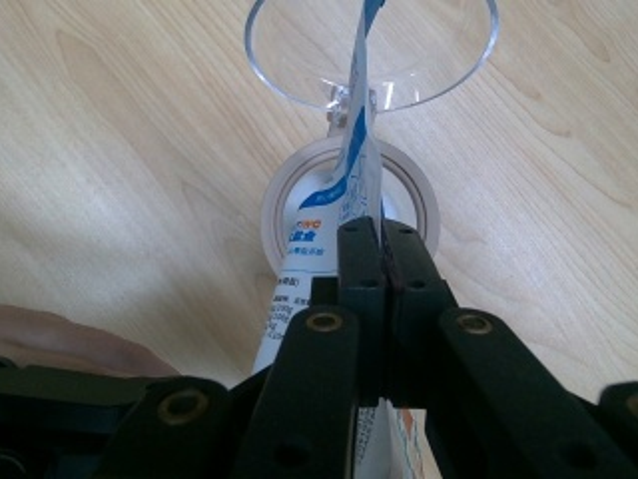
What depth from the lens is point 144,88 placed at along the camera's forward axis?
0.284 metres

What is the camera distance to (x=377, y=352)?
0.084 metres

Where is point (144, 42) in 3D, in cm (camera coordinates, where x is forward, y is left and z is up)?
(28.6, 11.3, 12.8)

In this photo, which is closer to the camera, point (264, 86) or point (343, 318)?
point (343, 318)

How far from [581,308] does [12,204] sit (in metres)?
0.376

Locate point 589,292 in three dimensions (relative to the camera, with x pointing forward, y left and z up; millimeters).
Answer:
(284, -183, -36)

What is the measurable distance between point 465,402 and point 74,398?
0.100 meters

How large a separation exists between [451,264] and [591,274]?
0.097 m

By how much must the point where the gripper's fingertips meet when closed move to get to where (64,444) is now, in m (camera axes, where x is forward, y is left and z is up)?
(0.002, 0.079, -0.046)

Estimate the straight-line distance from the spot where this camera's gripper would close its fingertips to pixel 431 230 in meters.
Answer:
0.088

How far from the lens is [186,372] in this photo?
0.909ft

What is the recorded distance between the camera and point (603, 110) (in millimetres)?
290

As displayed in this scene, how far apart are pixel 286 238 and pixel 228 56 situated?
160 millimetres

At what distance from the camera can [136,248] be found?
0.917ft

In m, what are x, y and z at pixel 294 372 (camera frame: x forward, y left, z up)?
(0.062, 0.004, -0.019)

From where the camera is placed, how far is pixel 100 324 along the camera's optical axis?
277 millimetres

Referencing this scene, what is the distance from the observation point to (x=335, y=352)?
0.067 m

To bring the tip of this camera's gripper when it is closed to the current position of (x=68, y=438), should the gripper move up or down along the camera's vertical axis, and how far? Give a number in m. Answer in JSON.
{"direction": "down", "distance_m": 0.044}

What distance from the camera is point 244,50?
287mm

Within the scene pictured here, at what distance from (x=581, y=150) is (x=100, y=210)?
32.1cm

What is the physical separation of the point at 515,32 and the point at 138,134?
10.32 inches

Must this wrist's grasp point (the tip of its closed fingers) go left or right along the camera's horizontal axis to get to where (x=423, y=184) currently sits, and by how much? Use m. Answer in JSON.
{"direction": "right", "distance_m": 0.033}

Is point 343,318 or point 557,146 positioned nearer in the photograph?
point 343,318

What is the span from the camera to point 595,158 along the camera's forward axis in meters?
0.289
